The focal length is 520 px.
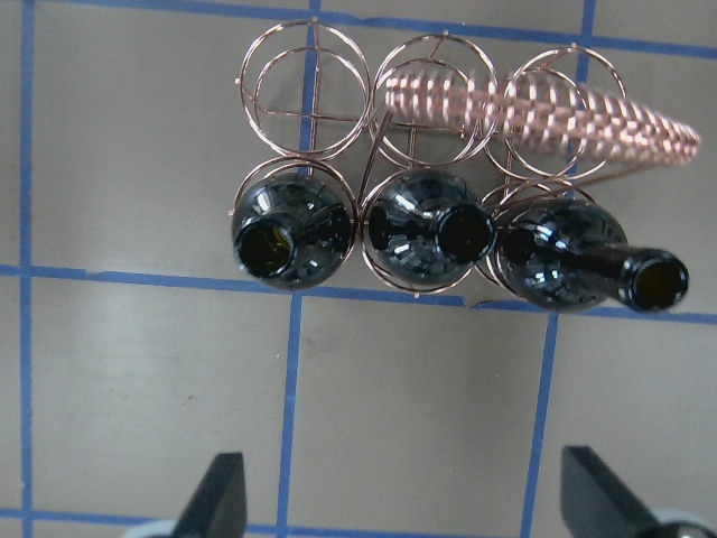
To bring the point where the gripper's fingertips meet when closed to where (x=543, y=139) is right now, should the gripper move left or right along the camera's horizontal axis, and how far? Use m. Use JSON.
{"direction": "right", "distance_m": 0.038}

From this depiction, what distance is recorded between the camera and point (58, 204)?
459 millimetres

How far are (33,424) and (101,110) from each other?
298 millimetres

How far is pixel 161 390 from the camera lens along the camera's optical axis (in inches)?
18.99

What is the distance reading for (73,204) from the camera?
1.506 feet

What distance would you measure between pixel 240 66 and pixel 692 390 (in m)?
0.516

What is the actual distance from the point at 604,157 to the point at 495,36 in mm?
346

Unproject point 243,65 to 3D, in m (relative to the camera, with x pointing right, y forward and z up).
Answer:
(-0.100, 0.427, 0.165)

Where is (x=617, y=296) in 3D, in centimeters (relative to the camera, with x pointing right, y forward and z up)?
(11.5, 23.5, -1.4)

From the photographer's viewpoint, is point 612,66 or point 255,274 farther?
point 612,66

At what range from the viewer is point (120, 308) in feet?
1.548

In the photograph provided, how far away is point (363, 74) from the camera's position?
1.473 feet

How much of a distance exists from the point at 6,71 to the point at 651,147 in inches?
20.04

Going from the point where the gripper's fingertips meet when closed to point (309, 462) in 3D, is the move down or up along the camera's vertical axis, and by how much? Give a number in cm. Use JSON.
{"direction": "down", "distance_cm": 12.8}

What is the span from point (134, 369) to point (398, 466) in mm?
264

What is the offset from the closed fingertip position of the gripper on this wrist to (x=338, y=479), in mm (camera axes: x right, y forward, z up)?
(-36, 337, -145)

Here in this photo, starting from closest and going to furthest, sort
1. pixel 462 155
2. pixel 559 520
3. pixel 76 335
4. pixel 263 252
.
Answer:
pixel 263 252 → pixel 462 155 → pixel 76 335 → pixel 559 520

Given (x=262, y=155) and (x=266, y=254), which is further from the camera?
(x=262, y=155)

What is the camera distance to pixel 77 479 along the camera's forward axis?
0.492 m

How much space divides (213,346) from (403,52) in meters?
0.314

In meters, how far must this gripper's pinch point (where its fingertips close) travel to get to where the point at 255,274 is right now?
0.097

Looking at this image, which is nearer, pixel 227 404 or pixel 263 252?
pixel 263 252

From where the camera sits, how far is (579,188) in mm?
462

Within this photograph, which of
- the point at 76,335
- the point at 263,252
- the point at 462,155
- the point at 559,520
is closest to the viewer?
the point at 263,252

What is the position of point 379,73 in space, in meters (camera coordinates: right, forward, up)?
(0.012, 0.446, 0.166)

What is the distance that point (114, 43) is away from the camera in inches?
17.43

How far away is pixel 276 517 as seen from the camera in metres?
0.501
